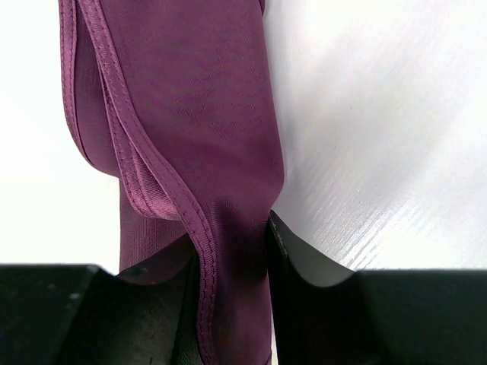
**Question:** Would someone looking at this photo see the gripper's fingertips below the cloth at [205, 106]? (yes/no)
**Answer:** Yes

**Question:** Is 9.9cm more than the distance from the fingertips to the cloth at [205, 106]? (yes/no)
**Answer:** Yes

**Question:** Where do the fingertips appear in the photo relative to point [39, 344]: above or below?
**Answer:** Above

